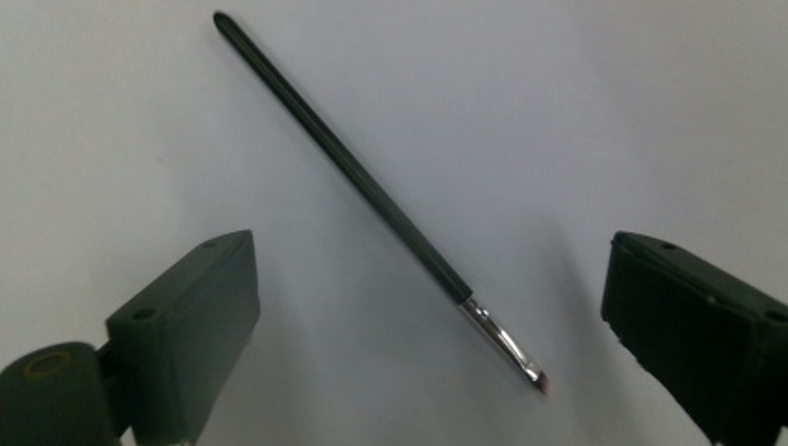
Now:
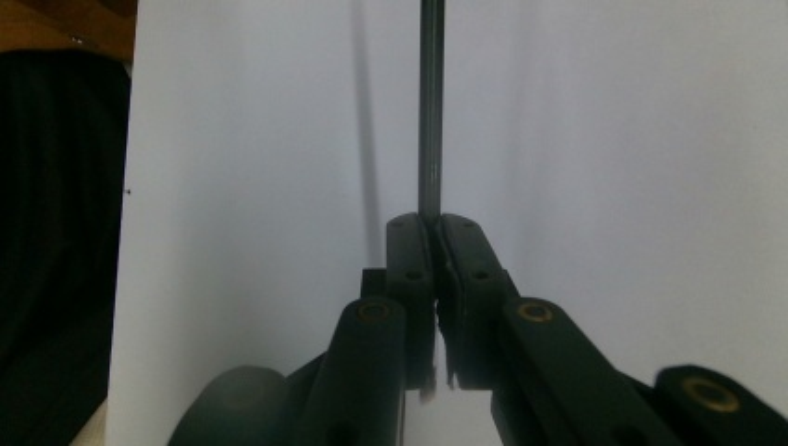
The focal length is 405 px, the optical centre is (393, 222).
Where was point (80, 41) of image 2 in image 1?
out of view
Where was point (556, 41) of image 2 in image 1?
out of view
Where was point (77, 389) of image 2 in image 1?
out of view
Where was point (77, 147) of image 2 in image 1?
out of view
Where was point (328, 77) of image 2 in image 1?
out of view
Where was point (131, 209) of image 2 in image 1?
out of view
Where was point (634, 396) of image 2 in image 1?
on the gripper
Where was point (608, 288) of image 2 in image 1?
out of view
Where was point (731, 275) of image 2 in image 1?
out of view
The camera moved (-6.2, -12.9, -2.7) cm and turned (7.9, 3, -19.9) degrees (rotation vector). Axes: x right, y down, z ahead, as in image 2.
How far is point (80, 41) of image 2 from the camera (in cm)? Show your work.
In image 1: out of view, so can't triangulate
Estimated depth ≈ 24.7 cm
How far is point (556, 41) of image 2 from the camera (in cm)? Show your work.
In image 1: out of view, so can't triangulate
Estimated depth ≈ 17.7 cm
